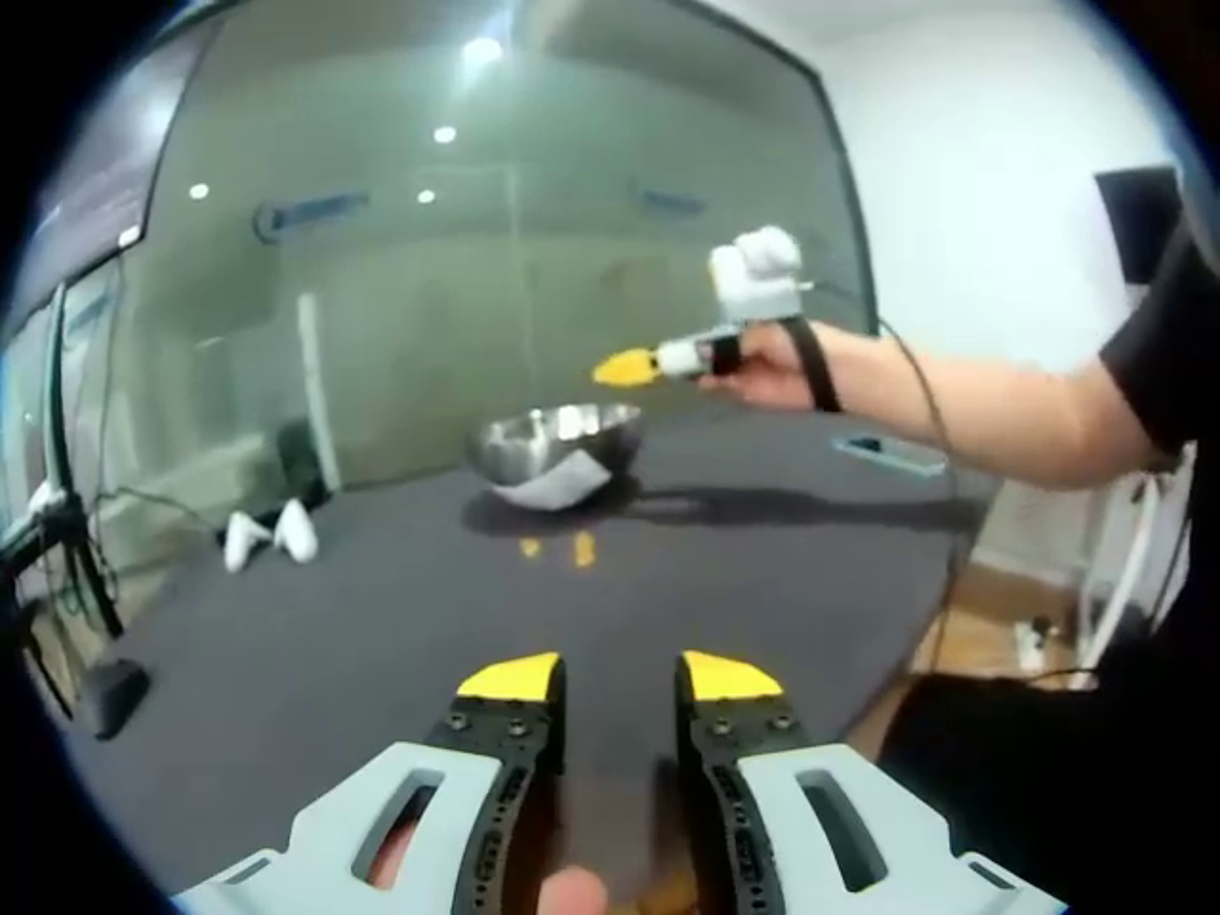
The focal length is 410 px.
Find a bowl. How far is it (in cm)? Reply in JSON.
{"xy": [544, 458], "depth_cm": 34.5}
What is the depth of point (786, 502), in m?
0.37
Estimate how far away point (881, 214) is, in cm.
100.6
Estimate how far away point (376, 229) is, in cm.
53.6
